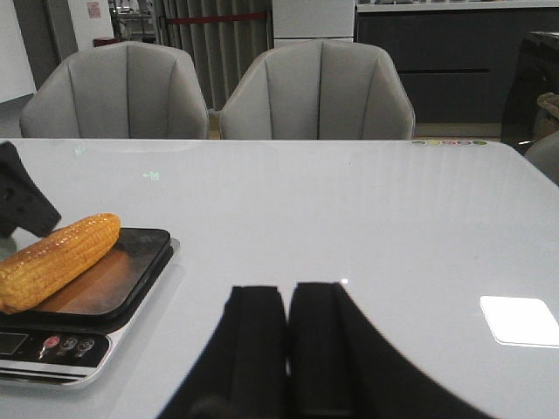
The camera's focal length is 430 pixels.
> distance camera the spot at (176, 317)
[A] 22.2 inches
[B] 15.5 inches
B
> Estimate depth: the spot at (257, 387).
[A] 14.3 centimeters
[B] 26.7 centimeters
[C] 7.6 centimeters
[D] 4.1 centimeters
C
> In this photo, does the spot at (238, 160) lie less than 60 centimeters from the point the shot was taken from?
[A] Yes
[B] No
B
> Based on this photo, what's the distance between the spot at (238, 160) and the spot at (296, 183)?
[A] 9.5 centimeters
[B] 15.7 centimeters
B
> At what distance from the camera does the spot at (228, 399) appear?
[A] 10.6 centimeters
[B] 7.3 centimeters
B
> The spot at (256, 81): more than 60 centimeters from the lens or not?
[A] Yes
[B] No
A
